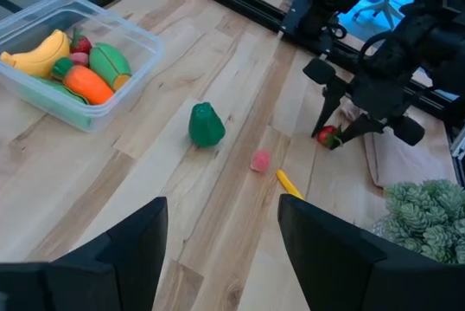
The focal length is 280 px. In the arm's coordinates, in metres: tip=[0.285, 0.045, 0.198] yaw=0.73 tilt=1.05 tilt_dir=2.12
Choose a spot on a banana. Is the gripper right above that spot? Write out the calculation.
Banana: at (35, 61)
Where the gripper would land: (141, 308)
Gap right in the picture ≈ -0.172 m
Gap up in the picture ≈ 0.257 m
Picture right, in the arm's axes = (cos(yaw), sin(yaw)) = (cos(0.73), sin(0.73)) = (0.745, 0.667)
Picture up, in the arm's axes = (-sin(yaw), cos(yaw)) = (-0.667, 0.745)
Move = gap right × picture right + gap up × picture up = -0.172 × (0.745, 0.667) + 0.257 × (-0.667, 0.745) = (-0.300, 0.077) m
Target = tip + move = (0.285, 0.045) + (-0.300, 0.077) = (-0.015, 0.122) m
Length of the move = √((-0.300)² + 0.077²) = 0.310 m
Lined up (within 0.02 m)? 0.310 ≥ 0.02, so no
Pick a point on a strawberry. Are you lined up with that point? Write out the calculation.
Strawberry: at (327, 135)
Where the gripper would land: (141, 308)
Gap right in the picture ≈ 0.262 m
Gap up in the picture ≈ 0.258 m
Picture right, in the arm's axes = (cos(yaw), sin(yaw)) = (cos(0.73), sin(0.73)) = (0.745, 0.667)
Picture up, in the arm's axes = (-sin(yaw), cos(yaw)) = (-0.667, 0.745)
Move = gap right × picture right + gap up × picture up = 0.262 × (0.745, 0.667) + 0.258 × (-0.667, 0.745) = (0.023, 0.367) m
Target = tip + move = (0.285, 0.045) + (0.023, 0.367) = (0.308, 0.412) m
Length of the move = √(0.023² + 0.367²) = 0.368 m
Lined up (within 0.02 m)? 0.368 ≥ 0.02, so no
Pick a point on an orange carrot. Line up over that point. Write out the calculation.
Orange carrot: at (83, 80)
Where the gripper would land: (141, 308)
Gap right in the picture ≈ -0.110 m
Gap up in the picture ≈ 0.241 m
Picture right, in the arm's axes = (cos(yaw), sin(yaw)) = (cos(0.73), sin(0.73)) = (0.745, 0.667)
Picture up, in the arm's axes = (-sin(yaw), cos(yaw)) = (-0.667, 0.745)
Move = gap right × picture right + gap up × picture up = -0.110 × (0.745, 0.667) + 0.241 × (-0.667, 0.745) = (-0.243, 0.106) m
Target = tip + move = (0.285, 0.045) + (-0.243, 0.106) = (0.042, 0.151) m
Length of the move = √((-0.243)² + 0.106²) = 0.265 m
Lined up before the move (within 0.02 m)? 0.265 ≥ 0.02, so no
